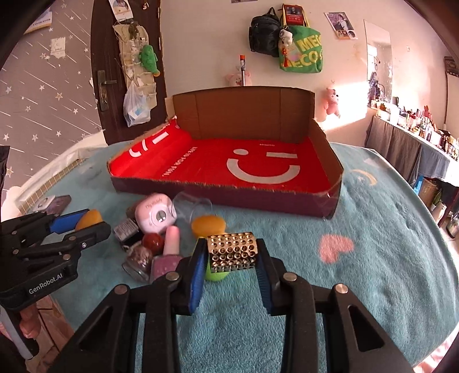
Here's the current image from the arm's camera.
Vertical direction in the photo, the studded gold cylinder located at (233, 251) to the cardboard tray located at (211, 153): up.
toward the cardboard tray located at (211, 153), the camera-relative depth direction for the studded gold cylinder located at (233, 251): farther
